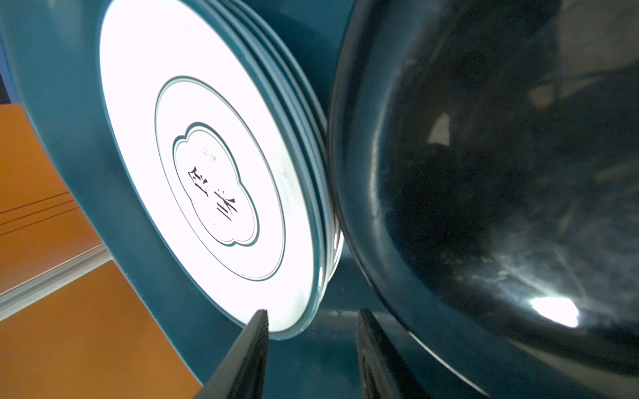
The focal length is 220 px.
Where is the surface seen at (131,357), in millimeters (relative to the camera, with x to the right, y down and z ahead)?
(-486, 417, 605)

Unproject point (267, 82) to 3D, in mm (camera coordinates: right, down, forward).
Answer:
(-14, -34, 73)

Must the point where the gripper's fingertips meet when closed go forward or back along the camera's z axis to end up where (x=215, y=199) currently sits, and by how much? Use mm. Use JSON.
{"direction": "forward", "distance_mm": 50}

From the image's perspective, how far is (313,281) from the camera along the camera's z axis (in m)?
0.101

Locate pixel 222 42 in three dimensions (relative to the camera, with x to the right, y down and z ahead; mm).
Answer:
(-30, -47, 76)

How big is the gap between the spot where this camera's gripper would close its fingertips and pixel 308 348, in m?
0.094

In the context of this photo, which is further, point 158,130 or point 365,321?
point 158,130

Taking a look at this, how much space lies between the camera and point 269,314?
0.476ft

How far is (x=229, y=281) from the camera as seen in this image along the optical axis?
0.568ft

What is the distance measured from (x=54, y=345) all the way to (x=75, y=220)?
1.136 feet

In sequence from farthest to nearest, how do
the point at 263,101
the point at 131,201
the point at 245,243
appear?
the point at 131,201, the point at 245,243, the point at 263,101

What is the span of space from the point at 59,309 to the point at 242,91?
831mm

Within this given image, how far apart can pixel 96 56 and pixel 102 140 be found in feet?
0.209

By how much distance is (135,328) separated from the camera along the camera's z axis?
2.068ft

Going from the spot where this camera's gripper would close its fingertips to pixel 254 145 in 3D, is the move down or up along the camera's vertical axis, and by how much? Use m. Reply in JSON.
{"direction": "up", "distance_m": 0.070}

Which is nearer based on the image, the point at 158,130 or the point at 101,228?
the point at 158,130

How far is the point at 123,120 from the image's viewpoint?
0.157m

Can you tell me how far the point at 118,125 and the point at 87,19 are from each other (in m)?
0.061

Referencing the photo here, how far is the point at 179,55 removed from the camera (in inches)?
3.92

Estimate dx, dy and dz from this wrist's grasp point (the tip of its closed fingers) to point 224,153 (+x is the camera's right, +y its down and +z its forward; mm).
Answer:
(-45, -70, 24)

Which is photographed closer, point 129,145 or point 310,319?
point 310,319

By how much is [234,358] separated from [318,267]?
4.1cm

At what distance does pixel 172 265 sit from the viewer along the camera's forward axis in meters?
0.199

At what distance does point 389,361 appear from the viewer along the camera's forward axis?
6.5 cm

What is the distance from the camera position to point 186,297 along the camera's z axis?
19.8 cm

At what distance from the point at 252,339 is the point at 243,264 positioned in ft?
0.276

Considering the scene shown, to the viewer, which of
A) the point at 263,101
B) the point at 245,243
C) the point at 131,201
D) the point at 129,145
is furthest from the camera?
the point at 131,201
